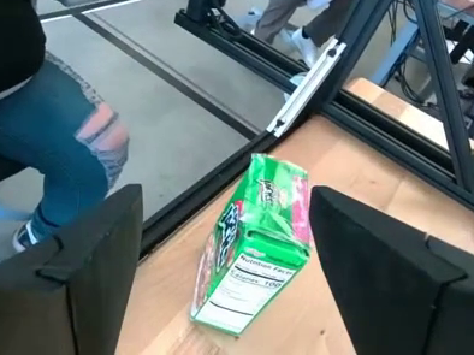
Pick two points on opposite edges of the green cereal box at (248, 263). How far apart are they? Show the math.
Actual size ≈ 13.5 cm
Endpoints: (214, 326), (301, 168)
Size in pixels = √((301 - 214)² + (326 - 168)²) = 180 px
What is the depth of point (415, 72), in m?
2.389
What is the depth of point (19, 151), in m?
0.742
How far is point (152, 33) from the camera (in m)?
2.344
